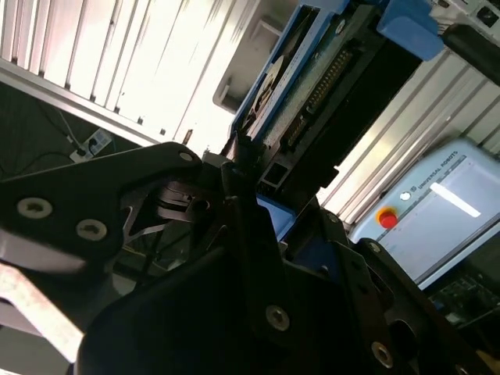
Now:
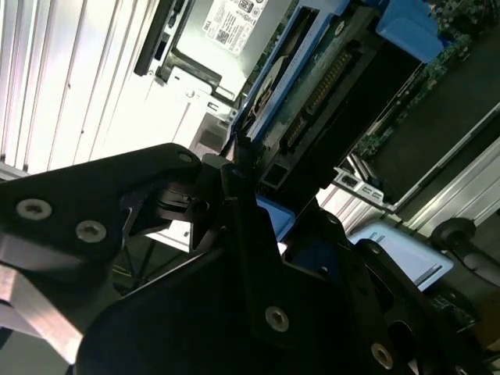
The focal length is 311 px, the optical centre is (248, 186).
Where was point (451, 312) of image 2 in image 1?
[476, 294]
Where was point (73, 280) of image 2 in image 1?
on the gripper
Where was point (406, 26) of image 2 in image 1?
moved
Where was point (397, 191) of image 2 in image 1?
out of view
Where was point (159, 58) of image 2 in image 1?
out of view
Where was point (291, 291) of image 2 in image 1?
on the gripper
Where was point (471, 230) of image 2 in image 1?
out of view
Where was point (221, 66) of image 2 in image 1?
out of view
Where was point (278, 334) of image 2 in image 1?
on the gripper
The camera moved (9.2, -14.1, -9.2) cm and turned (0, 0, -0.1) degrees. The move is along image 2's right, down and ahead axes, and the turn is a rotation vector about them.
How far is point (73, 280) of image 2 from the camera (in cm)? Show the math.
Same point in image 1: it moves with the camera, so can't triangulate
Depth ≈ 6.4 cm
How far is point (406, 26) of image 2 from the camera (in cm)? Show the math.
Same point in image 1: it moved, so can't triangulate
Depth ≈ 8.7 cm
